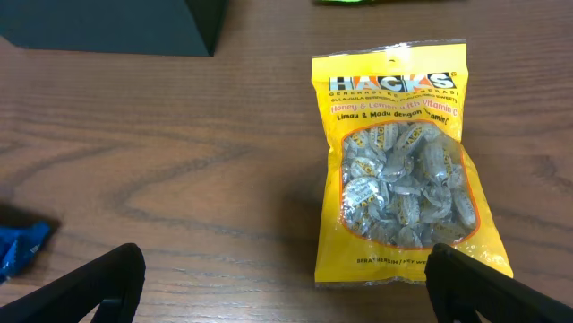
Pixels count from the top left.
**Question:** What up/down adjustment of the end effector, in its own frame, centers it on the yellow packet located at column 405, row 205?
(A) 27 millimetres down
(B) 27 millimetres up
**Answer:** A

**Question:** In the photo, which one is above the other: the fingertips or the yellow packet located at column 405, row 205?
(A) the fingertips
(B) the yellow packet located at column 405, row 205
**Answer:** B

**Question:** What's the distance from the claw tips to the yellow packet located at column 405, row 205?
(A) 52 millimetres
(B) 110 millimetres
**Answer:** B

